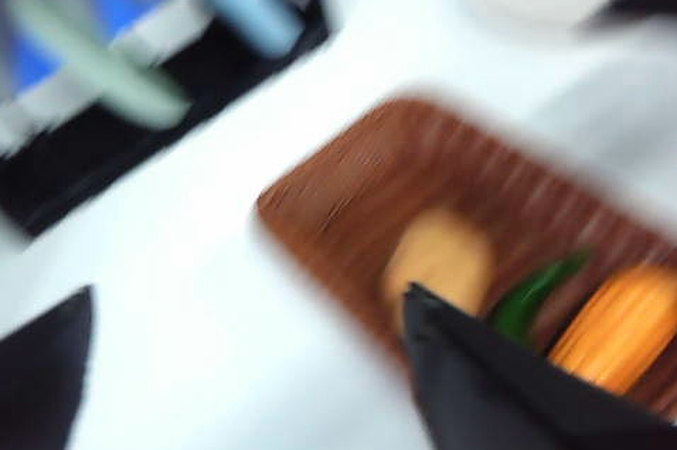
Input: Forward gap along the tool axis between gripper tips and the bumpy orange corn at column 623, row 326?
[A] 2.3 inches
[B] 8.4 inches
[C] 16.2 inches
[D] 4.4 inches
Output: B
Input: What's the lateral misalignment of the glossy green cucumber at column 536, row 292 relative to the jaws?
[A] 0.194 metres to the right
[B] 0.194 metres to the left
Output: A
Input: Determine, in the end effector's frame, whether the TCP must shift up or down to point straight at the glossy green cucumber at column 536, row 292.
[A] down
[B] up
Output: A
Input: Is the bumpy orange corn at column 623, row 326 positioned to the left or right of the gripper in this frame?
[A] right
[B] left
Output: A
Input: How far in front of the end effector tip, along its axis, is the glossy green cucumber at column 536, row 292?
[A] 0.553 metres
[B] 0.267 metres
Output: B
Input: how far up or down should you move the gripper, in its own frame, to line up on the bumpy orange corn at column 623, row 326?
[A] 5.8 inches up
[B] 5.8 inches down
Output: B
